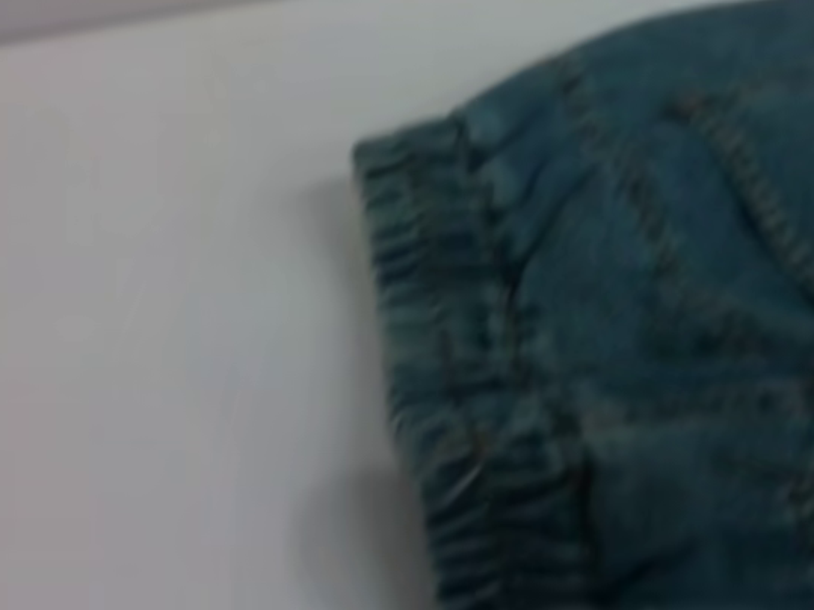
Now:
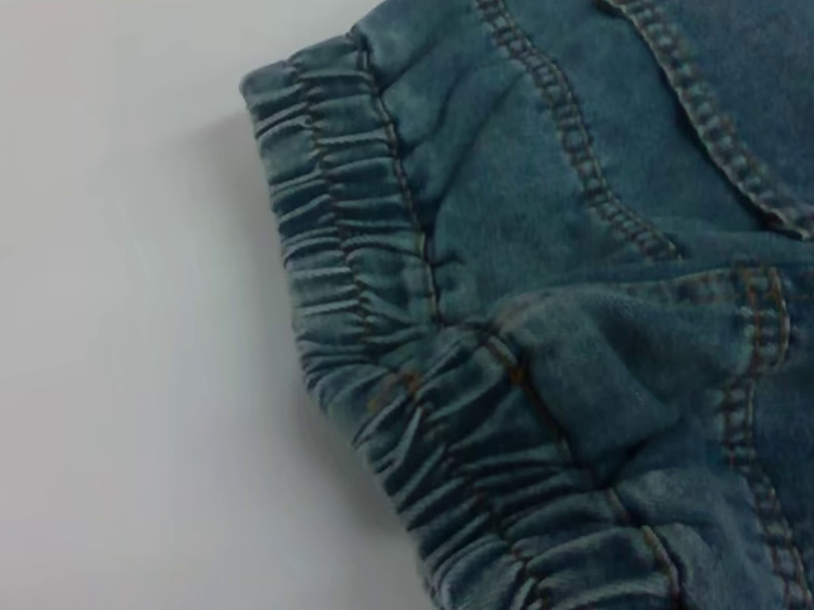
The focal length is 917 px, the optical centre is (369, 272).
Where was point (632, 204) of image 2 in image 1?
[700, 280]
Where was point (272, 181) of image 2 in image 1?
[373, 238]
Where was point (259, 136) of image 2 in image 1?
[365, 197]
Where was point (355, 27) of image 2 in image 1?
[455, 109]
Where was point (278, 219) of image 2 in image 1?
[375, 271]
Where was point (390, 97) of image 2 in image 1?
[484, 171]
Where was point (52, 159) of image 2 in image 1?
[175, 205]
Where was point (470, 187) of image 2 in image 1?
[552, 254]
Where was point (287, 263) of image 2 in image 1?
[381, 309]
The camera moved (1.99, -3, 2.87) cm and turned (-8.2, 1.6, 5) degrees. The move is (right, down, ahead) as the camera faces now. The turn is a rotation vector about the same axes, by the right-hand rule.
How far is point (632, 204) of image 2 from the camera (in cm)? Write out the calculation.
Same point in image 1: (700, 280)
Lens distortion: small
Without the rotation = (700, 280) rotated by (8.2, -1.6, -5) degrees = (669, 121)
Shift in y = 121 - 204 = -83 px
Pixels from centre = 121 - 272 = -151 px
Depth = (focal length * move down - pixels from centre * move ahead) / shift = (917 * (-3) - (-151) * 2.87) / (-83) = (-2751 - (-433.37)) / (-83) = -2317.63 / (-83) = 27.9 cm
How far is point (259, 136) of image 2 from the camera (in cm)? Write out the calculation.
Same point in image 1: (365, 197)
Lens distortion: small
Without the rotation = (365, 197) rotated by (8.2, -1.6, -5) degrees = (327, 64)
Shift in y = 64 - 136 = -72 px
Pixels from centre = 64 - 272 = -208 px
Depth = (focal length * move down - pixels from centre * move ahead) / shift = (917 * (-3) - (-208) * 2.87) / (-72) = (-2751 - (-596.96)) / (-72) = -2154.04 / (-72) = 29.9 cm
